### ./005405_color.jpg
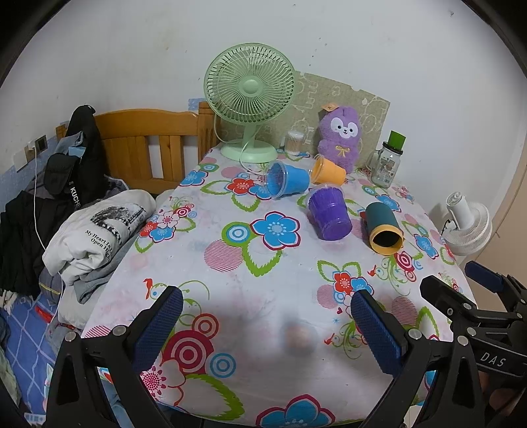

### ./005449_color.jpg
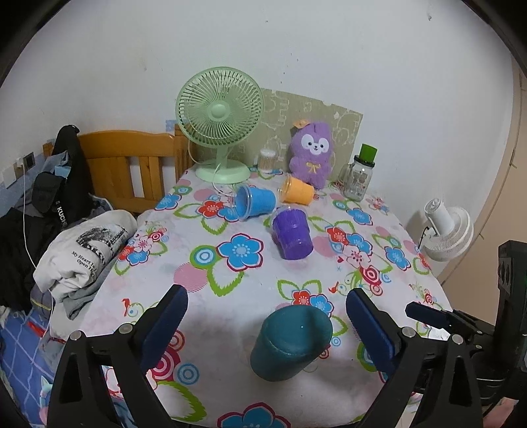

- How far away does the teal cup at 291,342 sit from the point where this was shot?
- 14.0 cm
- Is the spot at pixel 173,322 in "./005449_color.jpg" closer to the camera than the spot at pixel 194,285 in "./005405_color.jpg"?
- yes
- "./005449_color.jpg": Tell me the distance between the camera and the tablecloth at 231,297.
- 28.8 cm
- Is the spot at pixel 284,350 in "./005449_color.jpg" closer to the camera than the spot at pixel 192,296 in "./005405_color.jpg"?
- yes
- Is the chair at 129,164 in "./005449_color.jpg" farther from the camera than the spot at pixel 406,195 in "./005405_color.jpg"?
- yes
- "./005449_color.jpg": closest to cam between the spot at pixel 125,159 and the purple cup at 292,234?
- the purple cup at 292,234
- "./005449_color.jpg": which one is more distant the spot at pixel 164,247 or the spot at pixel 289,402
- the spot at pixel 164,247
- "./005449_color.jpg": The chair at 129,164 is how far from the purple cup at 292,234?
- 75.3 cm
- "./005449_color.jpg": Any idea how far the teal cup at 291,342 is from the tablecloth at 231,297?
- 16.5 cm
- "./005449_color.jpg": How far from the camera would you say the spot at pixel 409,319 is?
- 28.1 cm
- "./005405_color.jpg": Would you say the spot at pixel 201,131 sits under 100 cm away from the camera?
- yes
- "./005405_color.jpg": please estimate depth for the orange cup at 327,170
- 46.0 cm
